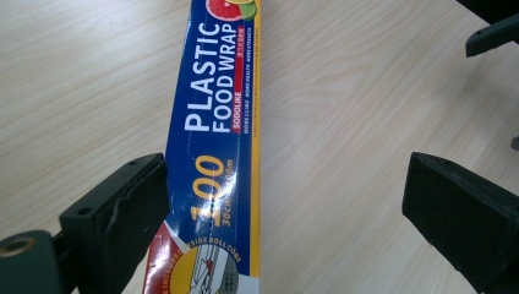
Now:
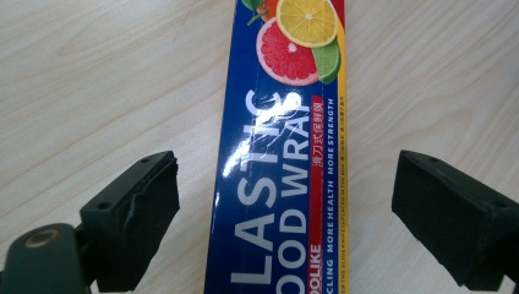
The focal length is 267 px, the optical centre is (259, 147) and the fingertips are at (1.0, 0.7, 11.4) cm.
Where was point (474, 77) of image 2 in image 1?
[373, 44]
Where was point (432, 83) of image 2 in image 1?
[342, 48]
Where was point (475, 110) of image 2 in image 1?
[374, 64]
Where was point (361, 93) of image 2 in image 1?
[290, 53]
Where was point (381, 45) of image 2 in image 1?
[304, 27]
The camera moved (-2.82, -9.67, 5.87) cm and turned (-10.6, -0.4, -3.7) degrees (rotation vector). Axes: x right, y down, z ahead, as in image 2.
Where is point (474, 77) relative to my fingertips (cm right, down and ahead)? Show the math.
Match in image 1: (373, 44)
Lens distortion: small
Without the rotation = (373, 44) rotated by (10.6, 0.4, 3.7) degrees = (395, -10)
Disparity in y = -10 - 77 = -87 px
Pixels from centre = -10 - 147 = -157 px
Depth = (focal length * move down - pixels from centre * move ahead) / disparity = (267 * (-9.67) - (-157) * 5.87) / (-87) = (-2581.89 - (-921.59)) / (-87) = -1660.3 / (-87) = 19.1 cm
Right of the camera: about 15.6 cm
Down from the camera: about -5.0 cm
Offset = (right, down, depth) - fingertips = (15.6, -5.0, 19.1) - (1.0, 0.7, 11.4) = (14.6, -5.7, 7.7) cm
Would the fingertips close on that exact spot? no
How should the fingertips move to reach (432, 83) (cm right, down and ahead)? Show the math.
Match in image 1: (342, 48)
Lens distortion: small
Without the rotation = (342, 48) rotated by (10.6, 0.4, 3.7) degrees = (360, -7)
Disparity in y = -7 - 83 = -90 px
Pixels from centre = -7 - 147 = -154 px
Depth = (focal length * move down - pixels from centre * move ahead) / disparity = (267 * (-9.67) - (-154) * 5.87) / (-90) = (-2581.89 - (-903.98)) / (-90) = -1677.91 / (-90) = 18.6 cm
Right of the camera: about 12.2 cm
Down from the camera: about -4.5 cm
Offset = (right, down, depth) - fingertips = (12.2, -4.5, 18.6) - (1.0, 0.7, 11.4) = (11.2, -5.2, 7.2) cm
Would the fingertips close on that exact spot? no
